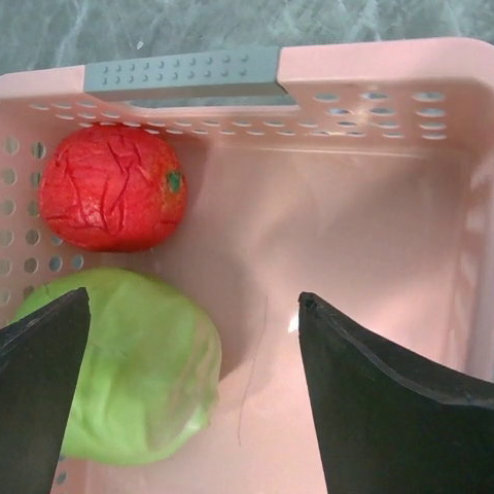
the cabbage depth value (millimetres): 176
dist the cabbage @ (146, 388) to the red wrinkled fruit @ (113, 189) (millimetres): 87
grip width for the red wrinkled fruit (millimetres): 70
